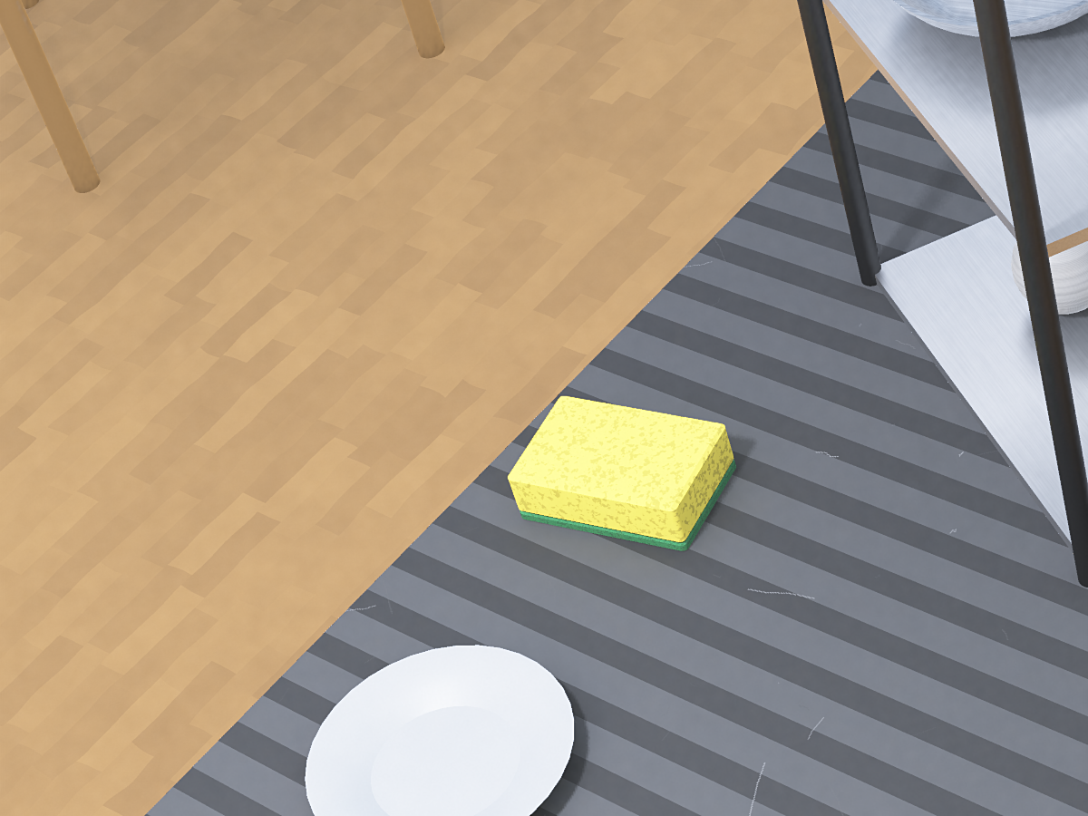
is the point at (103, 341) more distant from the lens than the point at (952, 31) Yep.
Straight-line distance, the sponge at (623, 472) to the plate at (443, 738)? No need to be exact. Approx. 0.2 meters.
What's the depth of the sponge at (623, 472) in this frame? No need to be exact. Approx. 1.6 meters.
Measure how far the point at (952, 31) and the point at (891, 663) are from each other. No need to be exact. Approx. 0.3 meters.
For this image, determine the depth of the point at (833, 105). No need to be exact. Approx. 1.7 meters.
